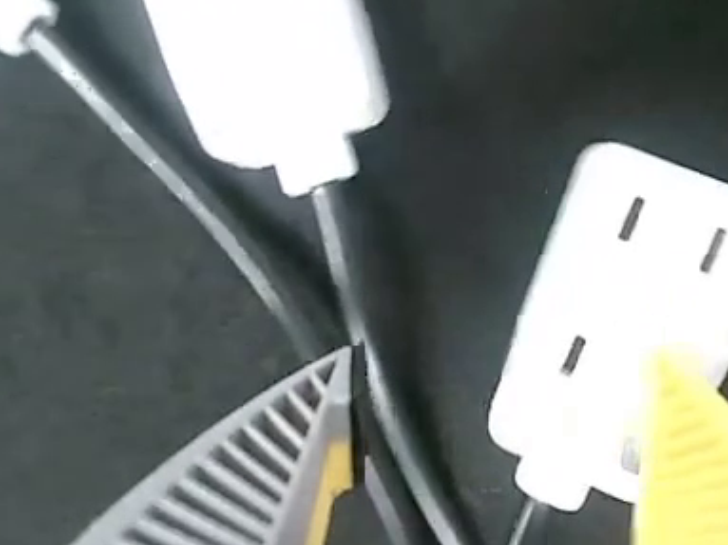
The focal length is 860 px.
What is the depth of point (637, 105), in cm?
14.2
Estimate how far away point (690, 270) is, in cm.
12.3
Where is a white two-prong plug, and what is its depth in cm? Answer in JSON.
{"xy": [664, 255], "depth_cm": 12.4}
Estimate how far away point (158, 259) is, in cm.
16.1
